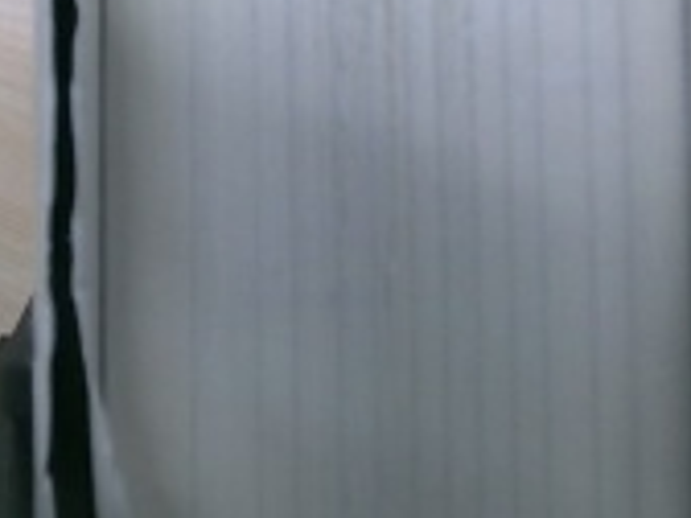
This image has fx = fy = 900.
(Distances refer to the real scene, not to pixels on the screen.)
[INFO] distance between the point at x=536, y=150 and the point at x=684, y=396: 0.020 m
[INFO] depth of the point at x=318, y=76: 0.066 m
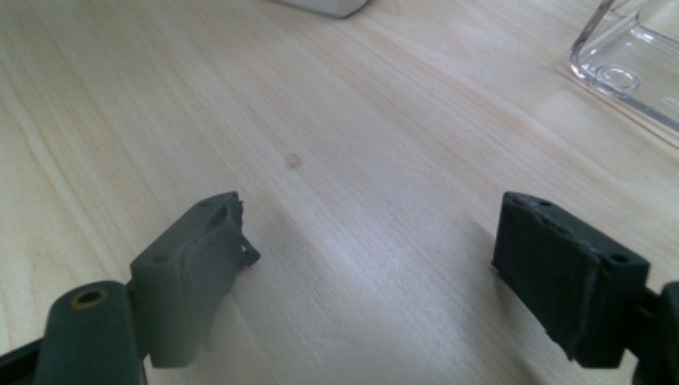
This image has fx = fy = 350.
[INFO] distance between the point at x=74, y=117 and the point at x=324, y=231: 0.108 m
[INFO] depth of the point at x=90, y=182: 0.118 m
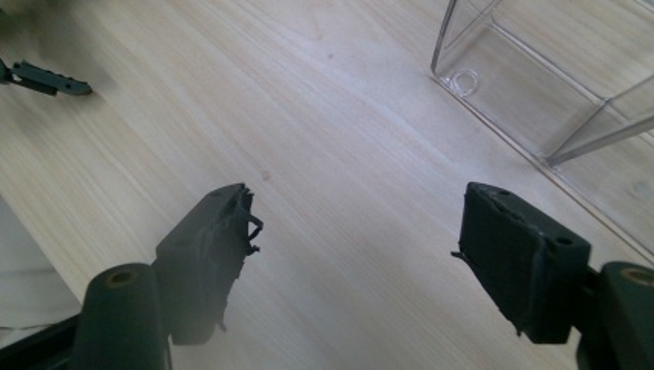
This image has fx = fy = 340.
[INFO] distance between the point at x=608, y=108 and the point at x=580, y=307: 0.160 m
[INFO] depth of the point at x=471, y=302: 0.179 m
